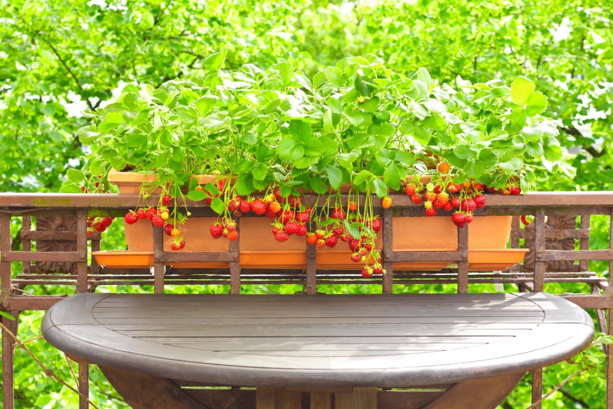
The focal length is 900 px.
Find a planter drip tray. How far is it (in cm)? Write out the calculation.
Position in the image: (300, 260)
Opposite edges: (92, 254), (521, 260)
Size in pixels = sqrt((521 - 92)**2 + (260 - 254)**2) = 429 px
True size ~ 95.8 cm
Distance = focal length * true size / size in pixels = 900 * 95.8 / 429 = 201.0 cm
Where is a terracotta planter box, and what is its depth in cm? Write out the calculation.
Position in the image: (326, 257)
Opposite edges: (126, 227), (522, 251)
Size in pixels = sqrt((522 - 126)**2 + (251 - 227)**2) = 397 px
True size ~ 88.2 cm
Distance = focal length * true size / size in pixels = 900 * 88.2 / 397 = 199.9 cm
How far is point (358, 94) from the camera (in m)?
1.843
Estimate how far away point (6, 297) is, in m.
1.994
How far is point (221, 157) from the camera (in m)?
1.930
